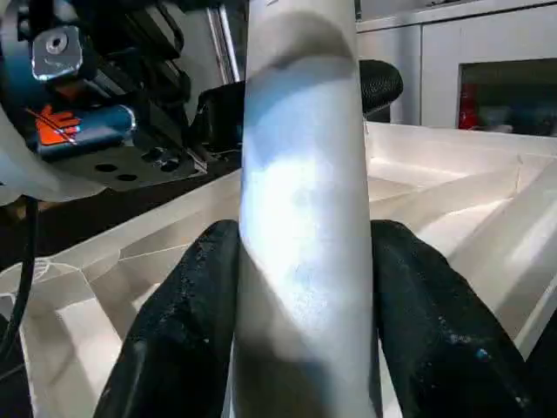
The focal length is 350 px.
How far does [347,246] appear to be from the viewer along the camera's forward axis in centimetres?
8.8

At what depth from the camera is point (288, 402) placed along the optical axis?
79 millimetres

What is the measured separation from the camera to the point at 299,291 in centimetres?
8.3

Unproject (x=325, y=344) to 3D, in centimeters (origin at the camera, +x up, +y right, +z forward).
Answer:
(-3.1, 1.1, 8.0)

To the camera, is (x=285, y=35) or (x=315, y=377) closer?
(x=315, y=377)

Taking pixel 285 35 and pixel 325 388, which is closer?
pixel 325 388

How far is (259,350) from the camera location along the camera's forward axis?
8.4 centimetres

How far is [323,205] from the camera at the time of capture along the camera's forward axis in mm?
90

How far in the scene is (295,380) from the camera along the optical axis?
0.260 feet

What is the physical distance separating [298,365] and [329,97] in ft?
0.236

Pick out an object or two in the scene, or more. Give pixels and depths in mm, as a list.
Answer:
- white tube (300, 226): 88 mm

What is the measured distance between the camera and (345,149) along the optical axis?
9.6 centimetres

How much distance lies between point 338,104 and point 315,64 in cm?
1.6

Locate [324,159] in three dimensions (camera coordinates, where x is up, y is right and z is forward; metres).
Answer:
(0.014, 0.012, 0.093)

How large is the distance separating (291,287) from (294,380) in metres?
0.021

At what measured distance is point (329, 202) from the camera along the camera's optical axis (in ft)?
0.296
